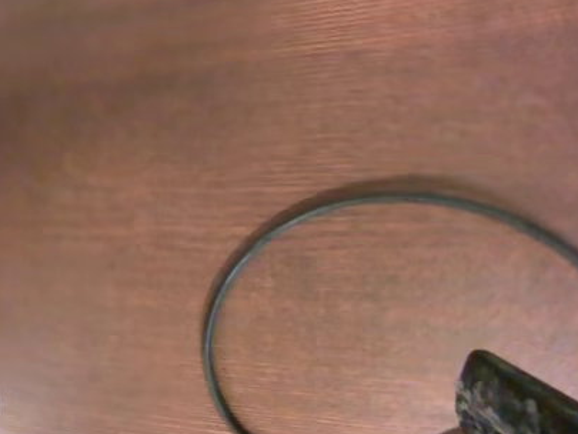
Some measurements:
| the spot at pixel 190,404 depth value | 10.2 inches |
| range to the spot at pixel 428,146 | 9.6 inches |
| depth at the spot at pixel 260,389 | 9.9 inches |
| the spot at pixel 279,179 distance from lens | 10.1 inches |
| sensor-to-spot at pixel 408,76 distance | 9.7 inches |
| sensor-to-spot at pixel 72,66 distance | 11.0 inches |
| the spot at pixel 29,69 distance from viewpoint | 11.3 inches |
